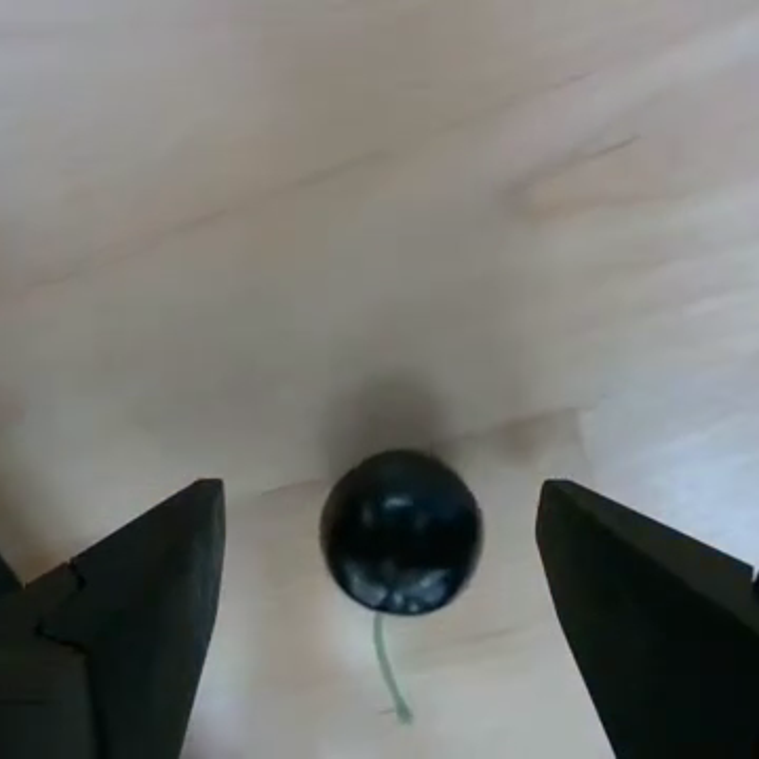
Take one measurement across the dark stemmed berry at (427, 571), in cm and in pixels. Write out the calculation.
Real size ~ 2.3 cm
Edges: (358, 604), (482, 546)
Size in pixels = sqrt((482 - 358)**2 + (604 - 546)**2) = 137 px
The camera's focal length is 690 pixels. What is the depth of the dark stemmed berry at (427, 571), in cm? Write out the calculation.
Distance = focal length * real size / size in pixels = 690 * 2.3 / 137 = 11.6 cm
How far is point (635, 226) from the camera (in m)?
0.097
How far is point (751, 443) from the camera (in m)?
0.116
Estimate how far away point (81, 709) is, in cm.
6.6
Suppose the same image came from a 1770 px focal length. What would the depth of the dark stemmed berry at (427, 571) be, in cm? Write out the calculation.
Distance = focal length * real size / size in pixels = 1770 * 2.3 / 137 = 29.7 cm
